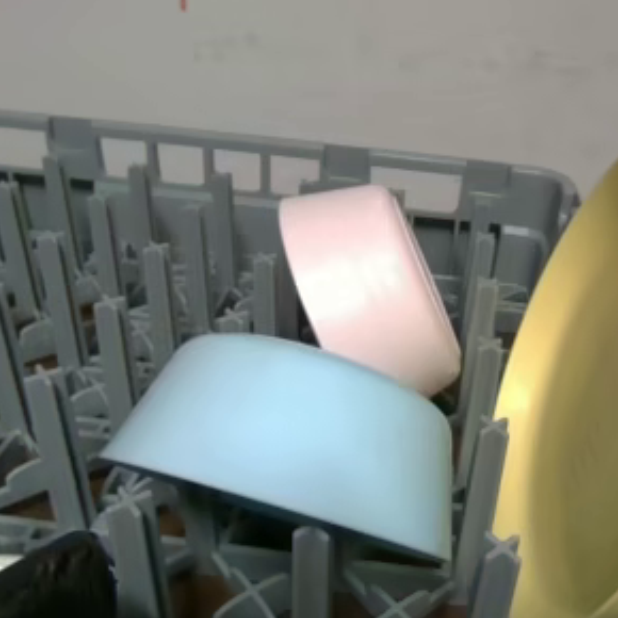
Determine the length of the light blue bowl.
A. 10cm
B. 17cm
A. 10cm
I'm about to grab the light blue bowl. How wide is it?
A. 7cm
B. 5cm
B. 5cm
